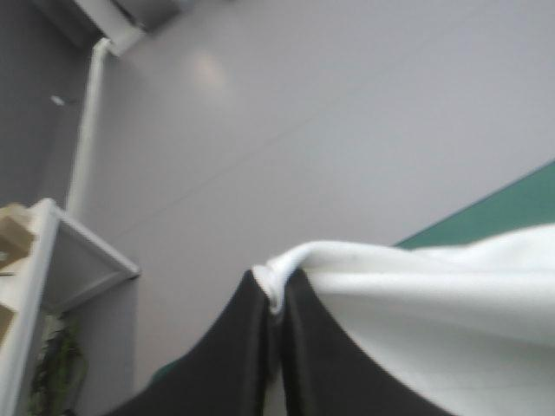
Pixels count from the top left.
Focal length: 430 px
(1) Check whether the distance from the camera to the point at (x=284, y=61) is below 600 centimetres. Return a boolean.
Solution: true
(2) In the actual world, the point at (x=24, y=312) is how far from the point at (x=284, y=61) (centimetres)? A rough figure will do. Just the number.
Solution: 209
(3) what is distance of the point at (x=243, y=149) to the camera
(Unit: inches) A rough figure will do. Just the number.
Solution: 96
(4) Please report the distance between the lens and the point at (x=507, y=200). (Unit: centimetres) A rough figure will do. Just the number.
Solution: 62
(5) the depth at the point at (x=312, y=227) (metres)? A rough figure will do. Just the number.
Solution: 1.77
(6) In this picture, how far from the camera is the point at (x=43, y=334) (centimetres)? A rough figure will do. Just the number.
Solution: 246
